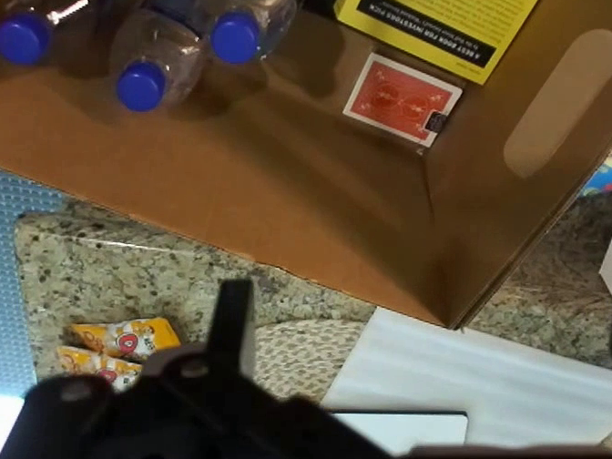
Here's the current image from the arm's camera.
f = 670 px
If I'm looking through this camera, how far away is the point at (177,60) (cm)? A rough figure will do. 48
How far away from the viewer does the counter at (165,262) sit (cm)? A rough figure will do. 62
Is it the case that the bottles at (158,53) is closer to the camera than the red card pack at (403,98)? yes
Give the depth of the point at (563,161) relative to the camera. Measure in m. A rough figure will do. 0.40
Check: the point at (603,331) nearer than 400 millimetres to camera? no
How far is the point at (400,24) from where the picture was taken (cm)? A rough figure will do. 55
